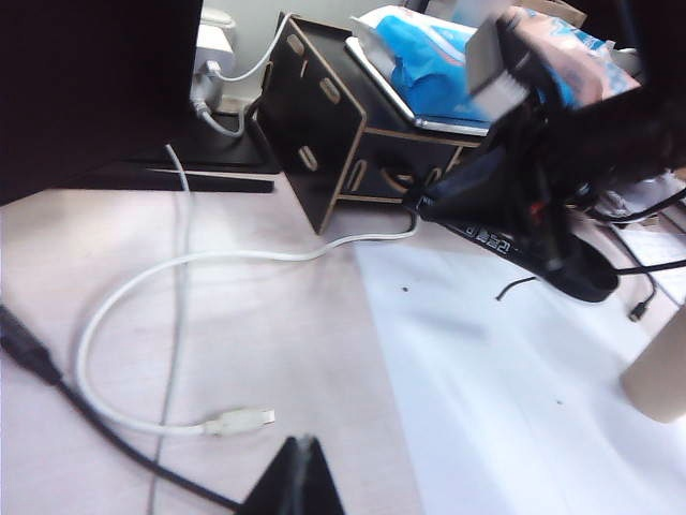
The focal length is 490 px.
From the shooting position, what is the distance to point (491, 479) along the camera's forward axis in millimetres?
310

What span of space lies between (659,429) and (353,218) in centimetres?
31.6

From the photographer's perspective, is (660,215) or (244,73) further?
(660,215)

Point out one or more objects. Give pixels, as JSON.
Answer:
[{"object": "marker", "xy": [515, 245]}]

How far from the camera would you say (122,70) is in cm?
29.6

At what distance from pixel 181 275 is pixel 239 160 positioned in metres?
0.167

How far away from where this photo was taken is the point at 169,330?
30.9cm

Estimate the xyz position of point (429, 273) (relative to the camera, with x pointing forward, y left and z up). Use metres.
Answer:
(0.450, -0.071, -0.013)

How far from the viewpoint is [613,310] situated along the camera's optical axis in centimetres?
51.1

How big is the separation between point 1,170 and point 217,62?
23.5 cm

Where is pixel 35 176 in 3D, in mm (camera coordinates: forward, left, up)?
(289, 187, 49)

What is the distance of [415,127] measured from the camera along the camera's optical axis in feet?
1.321

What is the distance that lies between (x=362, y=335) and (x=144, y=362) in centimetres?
15.1

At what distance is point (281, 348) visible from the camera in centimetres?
32.9

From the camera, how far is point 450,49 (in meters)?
0.412

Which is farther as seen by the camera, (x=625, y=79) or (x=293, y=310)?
(x=625, y=79)

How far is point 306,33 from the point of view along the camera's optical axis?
1.490 ft

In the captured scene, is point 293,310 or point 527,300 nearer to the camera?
point 293,310
